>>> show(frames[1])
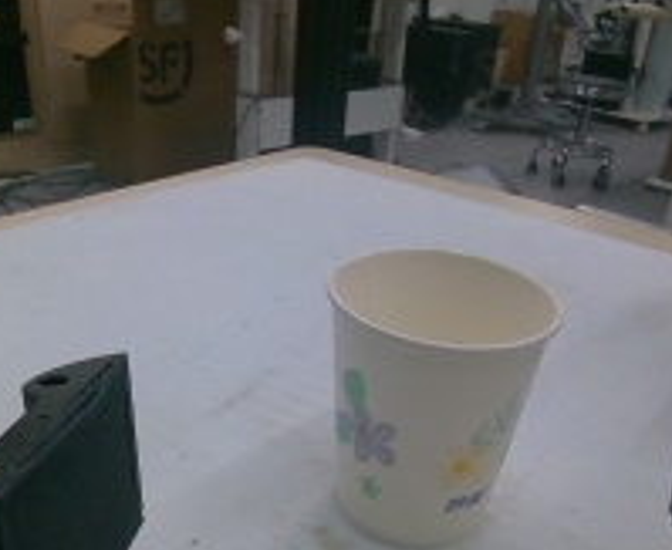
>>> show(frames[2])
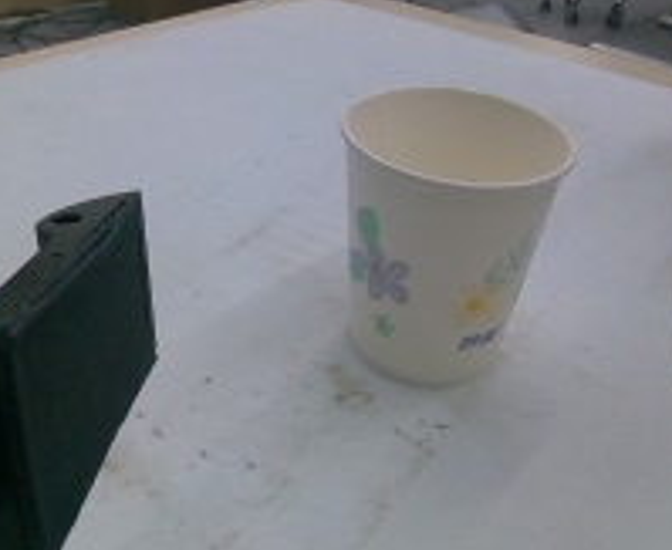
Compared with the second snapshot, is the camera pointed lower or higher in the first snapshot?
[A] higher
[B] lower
A
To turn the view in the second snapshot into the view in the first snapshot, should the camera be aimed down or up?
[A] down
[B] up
B
